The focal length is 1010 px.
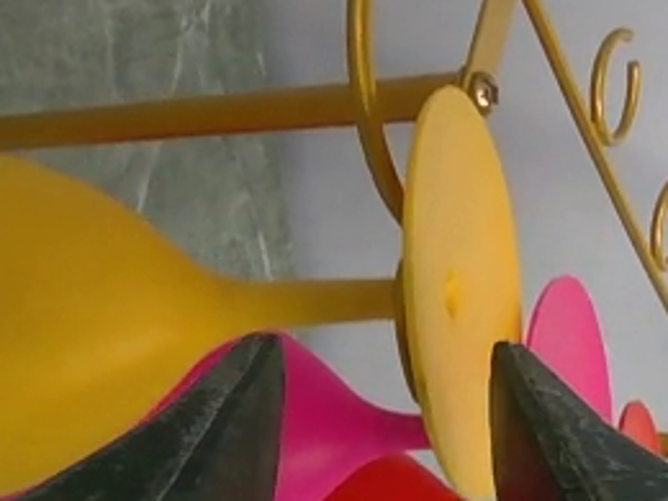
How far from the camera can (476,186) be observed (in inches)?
7.59

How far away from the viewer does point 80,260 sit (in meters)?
0.201

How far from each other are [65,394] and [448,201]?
0.083 metres

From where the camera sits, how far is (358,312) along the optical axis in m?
0.191

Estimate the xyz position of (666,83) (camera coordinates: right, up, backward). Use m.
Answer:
(0.221, 0.111, -0.653)

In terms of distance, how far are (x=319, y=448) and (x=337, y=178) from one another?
0.536 meters

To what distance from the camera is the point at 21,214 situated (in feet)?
0.673

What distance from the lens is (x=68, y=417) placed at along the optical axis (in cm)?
19.9

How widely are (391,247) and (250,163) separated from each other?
0.430 feet

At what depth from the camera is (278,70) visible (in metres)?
0.787

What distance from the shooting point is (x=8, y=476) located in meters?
0.205

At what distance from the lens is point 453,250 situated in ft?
0.591

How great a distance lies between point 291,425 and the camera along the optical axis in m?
0.257

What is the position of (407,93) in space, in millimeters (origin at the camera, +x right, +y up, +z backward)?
(16, 34, -217)

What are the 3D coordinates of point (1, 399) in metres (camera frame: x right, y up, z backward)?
(-0.063, -0.028, -0.195)

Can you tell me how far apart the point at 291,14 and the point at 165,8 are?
149 millimetres
